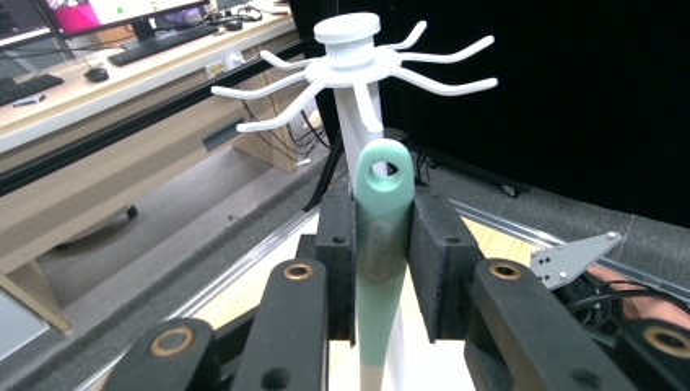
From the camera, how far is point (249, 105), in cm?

155.5

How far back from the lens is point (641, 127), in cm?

98.9

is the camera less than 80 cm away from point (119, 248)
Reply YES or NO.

NO

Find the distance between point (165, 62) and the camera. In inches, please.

49.7

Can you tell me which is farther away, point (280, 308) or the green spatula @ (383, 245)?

green spatula @ (383, 245)

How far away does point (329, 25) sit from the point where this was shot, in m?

0.134

